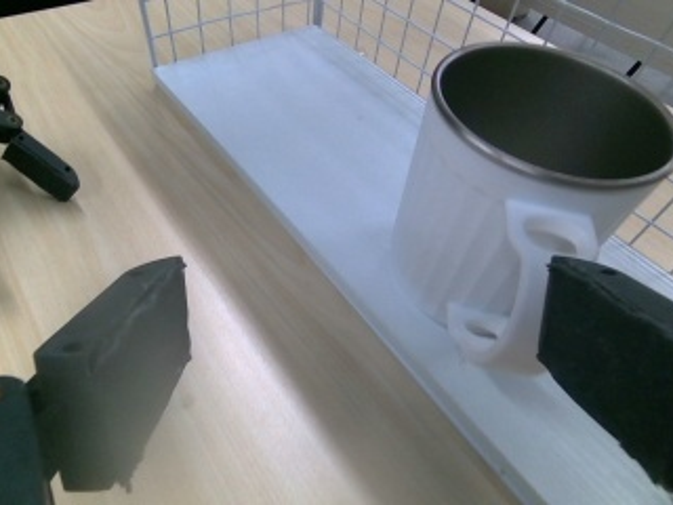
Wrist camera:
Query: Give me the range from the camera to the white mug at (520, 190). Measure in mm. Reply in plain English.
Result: It's 143 mm away.
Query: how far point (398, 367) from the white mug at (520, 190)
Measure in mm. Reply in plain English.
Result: My estimate is 111 mm.
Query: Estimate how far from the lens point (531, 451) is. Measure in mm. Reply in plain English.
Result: Close to 186 mm.
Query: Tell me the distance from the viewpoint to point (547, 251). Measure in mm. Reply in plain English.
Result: The depth is 140 mm.
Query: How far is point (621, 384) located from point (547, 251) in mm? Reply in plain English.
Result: Approximately 67 mm.
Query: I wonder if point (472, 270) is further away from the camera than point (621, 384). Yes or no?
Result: yes
